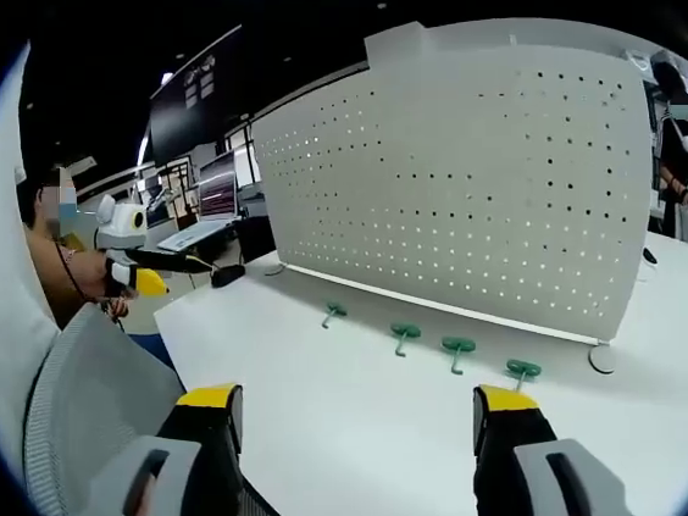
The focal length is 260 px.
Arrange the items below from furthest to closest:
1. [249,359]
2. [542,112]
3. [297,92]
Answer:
1. [297,92]
2. [249,359]
3. [542,112]

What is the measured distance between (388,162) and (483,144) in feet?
0.461

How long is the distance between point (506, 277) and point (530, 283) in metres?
0.034

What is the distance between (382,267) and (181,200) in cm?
495.7

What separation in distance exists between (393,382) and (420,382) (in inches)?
1.23

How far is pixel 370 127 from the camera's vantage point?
13.59 inches

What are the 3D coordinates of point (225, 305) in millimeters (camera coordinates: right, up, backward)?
(-258, -100, -510)

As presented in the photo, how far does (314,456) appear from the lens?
191 mm

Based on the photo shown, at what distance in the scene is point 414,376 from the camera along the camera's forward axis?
271 millimetres

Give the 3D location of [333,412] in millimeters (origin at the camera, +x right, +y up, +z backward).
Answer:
(-12, -165, -240)

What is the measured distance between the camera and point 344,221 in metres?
0.453

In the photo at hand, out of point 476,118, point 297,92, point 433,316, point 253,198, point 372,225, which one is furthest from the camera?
point 297,92

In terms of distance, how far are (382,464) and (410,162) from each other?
355 millimetres

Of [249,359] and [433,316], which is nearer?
[249,359]

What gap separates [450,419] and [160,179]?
5735mm

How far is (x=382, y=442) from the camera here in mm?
198

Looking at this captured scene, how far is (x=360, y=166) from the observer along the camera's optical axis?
0.386 metres

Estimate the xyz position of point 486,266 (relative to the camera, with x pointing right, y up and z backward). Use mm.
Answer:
(190, -10, -309)

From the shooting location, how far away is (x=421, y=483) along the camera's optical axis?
14.7 cm

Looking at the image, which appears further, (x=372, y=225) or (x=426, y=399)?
(x=372, y=225)

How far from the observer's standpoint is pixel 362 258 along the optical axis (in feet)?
1.502

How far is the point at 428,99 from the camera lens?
27.2cm

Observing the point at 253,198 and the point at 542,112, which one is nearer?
the point at 542,112
